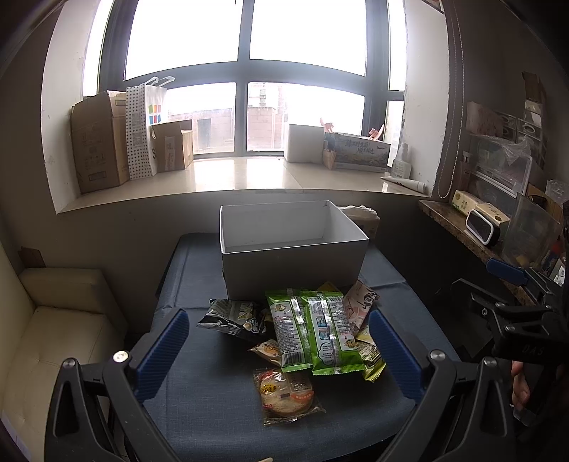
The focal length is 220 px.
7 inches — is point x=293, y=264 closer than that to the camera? no
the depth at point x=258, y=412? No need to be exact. It's roughly 10 inches from the lens.
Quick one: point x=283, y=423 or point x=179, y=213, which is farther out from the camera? Farther: point x=179, y=213
